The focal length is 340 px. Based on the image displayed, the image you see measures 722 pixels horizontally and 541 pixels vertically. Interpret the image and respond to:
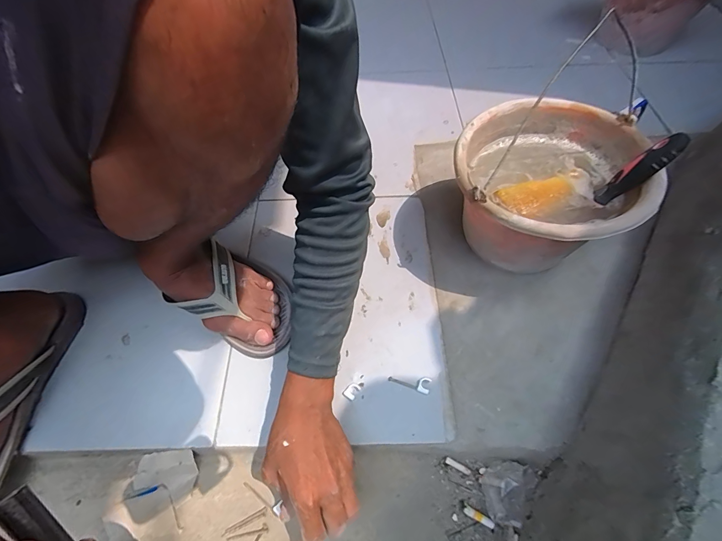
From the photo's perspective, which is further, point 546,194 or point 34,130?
point 546,194

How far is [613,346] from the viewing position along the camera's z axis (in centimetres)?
42.8

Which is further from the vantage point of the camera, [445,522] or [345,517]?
[445,522]

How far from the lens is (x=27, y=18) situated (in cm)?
12.9

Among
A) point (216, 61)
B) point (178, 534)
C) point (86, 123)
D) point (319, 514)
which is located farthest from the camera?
point (178, 534)

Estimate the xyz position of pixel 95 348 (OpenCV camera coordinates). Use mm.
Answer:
(-367, 108, 469)

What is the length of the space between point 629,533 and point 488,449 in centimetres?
16.3

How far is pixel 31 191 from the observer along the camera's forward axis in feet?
0.759

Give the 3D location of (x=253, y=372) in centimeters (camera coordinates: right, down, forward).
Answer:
(-14.3, 13.6, 45.3)

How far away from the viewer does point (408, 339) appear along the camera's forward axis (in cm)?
47.1

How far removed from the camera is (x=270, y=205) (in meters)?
0.598

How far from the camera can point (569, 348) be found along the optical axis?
17.66 inches

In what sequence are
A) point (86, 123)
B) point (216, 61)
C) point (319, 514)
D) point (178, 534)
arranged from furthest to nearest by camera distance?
point (178, 534)
point (319, 514)
point (86, 123)
point (216, 61)

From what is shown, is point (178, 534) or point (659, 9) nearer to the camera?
point (178, 534)

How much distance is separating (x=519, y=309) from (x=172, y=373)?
1.575ft

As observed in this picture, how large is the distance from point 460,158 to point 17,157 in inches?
16.16

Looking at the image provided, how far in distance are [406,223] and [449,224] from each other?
0.073 meters

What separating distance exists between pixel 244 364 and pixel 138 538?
21.5cm

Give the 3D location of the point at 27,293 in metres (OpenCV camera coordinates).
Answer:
(-0.438, 0.031, 0.446)

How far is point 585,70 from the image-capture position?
92.0cm

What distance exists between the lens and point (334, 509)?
329 mm

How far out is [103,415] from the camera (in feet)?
1.400

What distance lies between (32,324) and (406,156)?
637mm
